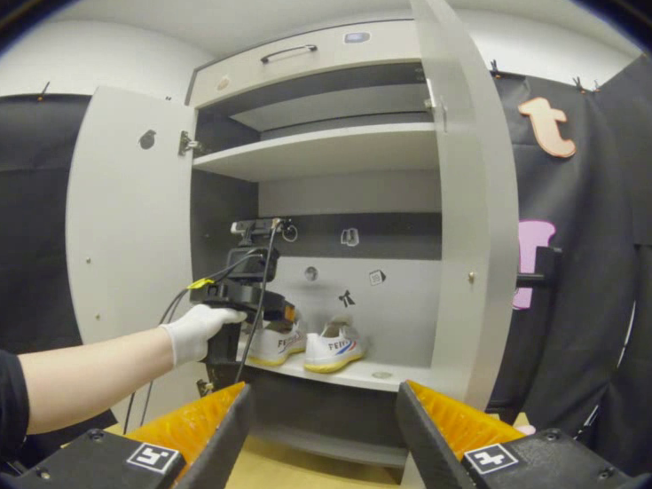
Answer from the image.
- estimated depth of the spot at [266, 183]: 31.2 inches
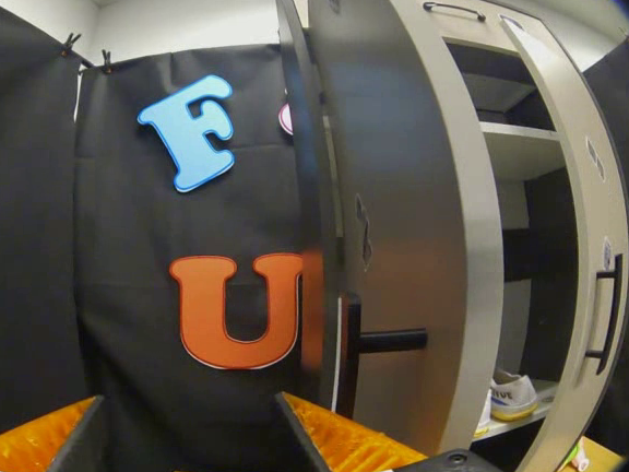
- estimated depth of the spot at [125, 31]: 44.5 inches
